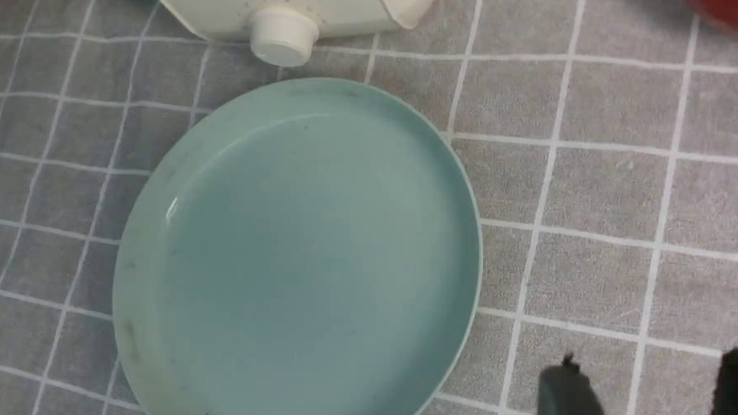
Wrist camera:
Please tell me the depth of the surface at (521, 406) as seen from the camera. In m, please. 0.309 m
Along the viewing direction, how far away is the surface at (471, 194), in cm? 32.3 cm
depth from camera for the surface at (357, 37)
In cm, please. 39.2 cm
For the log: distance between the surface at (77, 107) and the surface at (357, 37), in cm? 18.0 cm
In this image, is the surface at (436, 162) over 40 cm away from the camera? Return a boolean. false
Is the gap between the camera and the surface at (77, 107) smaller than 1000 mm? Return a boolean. true
